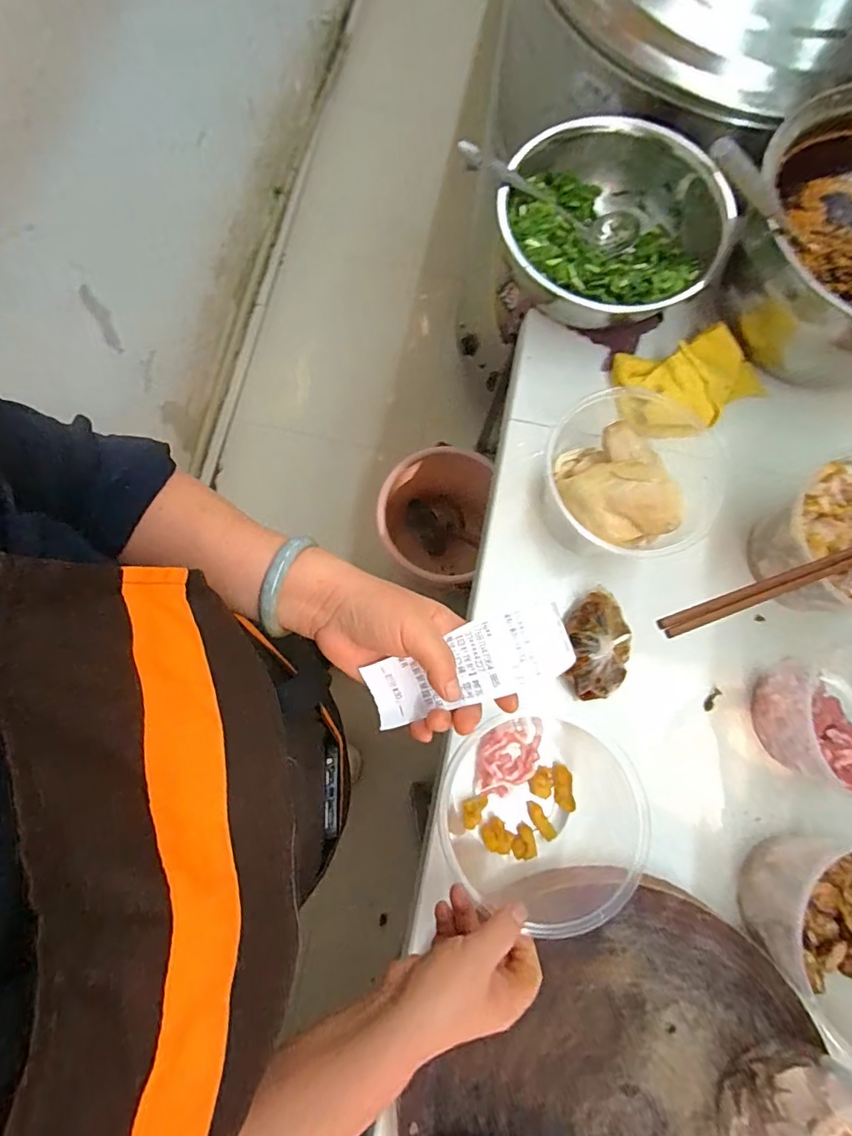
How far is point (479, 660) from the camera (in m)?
0.340
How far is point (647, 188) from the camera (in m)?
0.568
